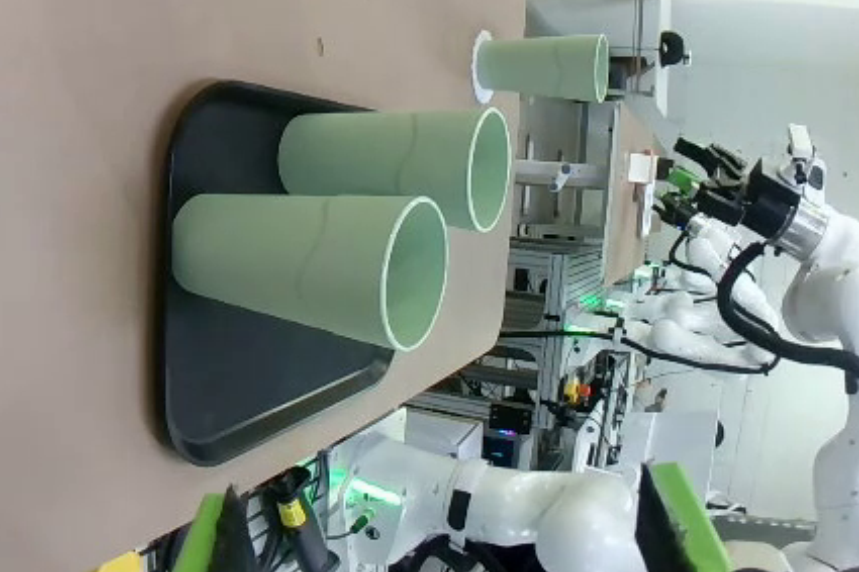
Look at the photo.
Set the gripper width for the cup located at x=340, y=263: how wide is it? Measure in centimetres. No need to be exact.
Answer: 7 centimetres
